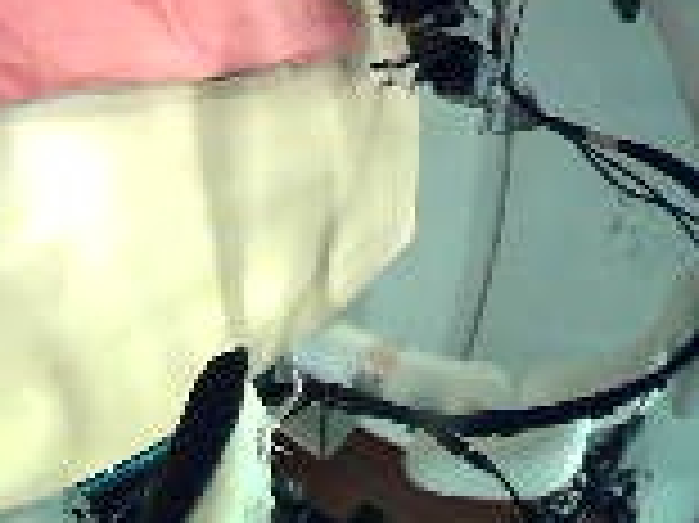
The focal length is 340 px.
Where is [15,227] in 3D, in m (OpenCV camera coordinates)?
(-0.187, -0.004, 0.137)

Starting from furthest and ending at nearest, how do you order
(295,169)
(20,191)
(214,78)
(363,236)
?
(363,236) → (295,169) → (214,78) → (20,191)

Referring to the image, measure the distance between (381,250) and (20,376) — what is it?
565 millimetres

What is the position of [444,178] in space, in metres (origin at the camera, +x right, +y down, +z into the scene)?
(0.328, -0.260, 1.183)

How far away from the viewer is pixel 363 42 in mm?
423

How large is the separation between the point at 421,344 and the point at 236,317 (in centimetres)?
130.0

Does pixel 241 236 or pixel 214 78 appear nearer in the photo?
pixel 214 78

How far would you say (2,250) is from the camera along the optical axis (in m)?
0.134

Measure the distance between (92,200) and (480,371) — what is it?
47.0cm

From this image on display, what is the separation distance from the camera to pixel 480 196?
45.54 inches

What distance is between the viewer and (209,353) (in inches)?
13.16

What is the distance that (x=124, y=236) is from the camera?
207 mm

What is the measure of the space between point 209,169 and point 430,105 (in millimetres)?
1000

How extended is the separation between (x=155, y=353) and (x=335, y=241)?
0.283 meters

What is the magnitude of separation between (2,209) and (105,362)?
0.150 m

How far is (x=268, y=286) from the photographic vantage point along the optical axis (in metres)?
0.381

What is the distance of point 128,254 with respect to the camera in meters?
0.215

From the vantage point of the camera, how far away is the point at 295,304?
0.444 m

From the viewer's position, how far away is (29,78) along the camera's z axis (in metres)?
0.099

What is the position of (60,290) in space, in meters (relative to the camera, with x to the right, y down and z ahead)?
(-0.181, 0.034, 0.177)

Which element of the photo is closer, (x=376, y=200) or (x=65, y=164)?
(x=65, y=164)

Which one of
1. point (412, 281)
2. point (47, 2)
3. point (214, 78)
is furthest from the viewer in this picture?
point (412, 281)

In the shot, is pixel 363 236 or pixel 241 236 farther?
pixel 363 236
